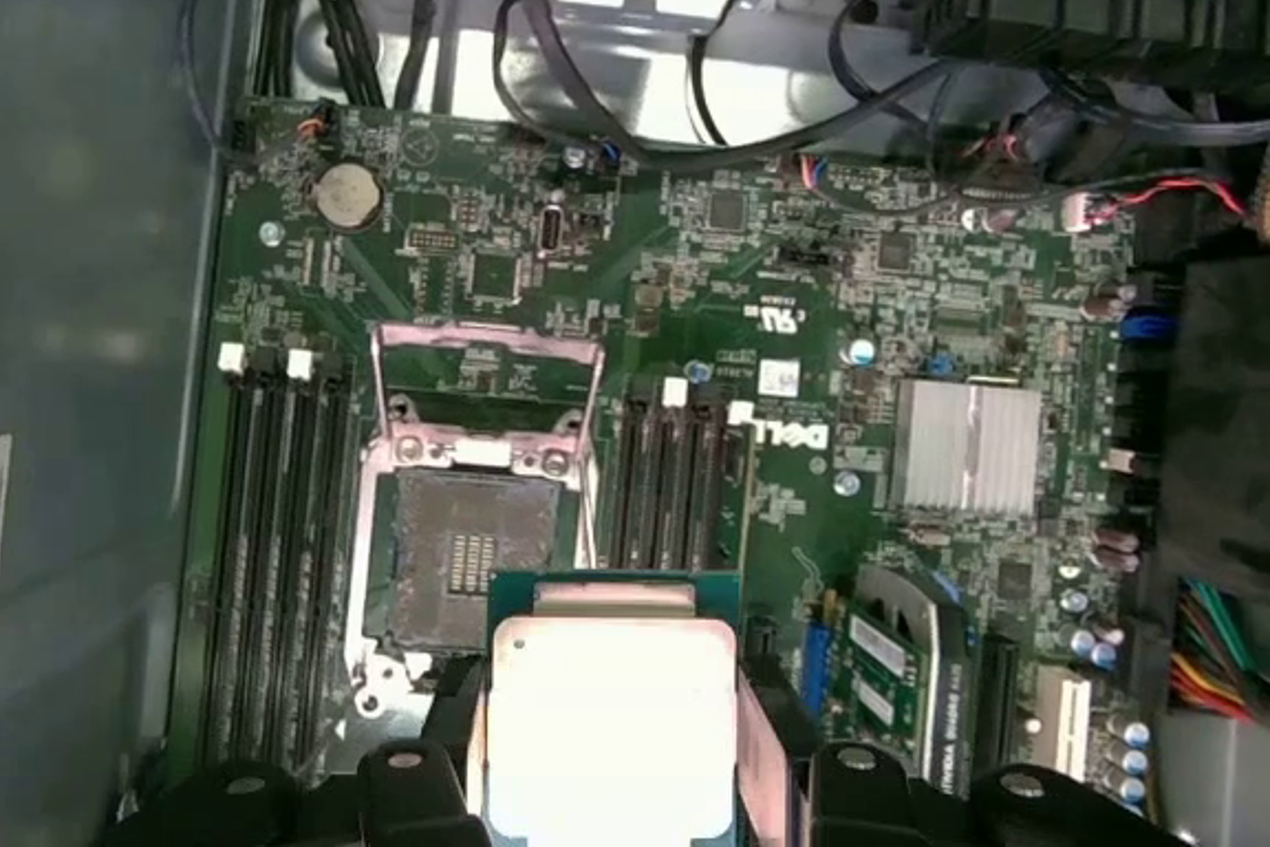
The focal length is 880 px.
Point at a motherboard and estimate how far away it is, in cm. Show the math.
Position in the image: (768, 422)
Endpoints: (199, 436), (1103, 463)
Size in pixels = sqrt((1103 - 199)^2 + (463 - 436)^2) = 904 px
True size ≈ 30.1 cm
Distance = focal length * true size / size in pixels = 880 * 30.1 / 904 = 29.3 cm
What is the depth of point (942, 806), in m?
0.106
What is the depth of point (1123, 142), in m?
0.290
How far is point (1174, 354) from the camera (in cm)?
27.2
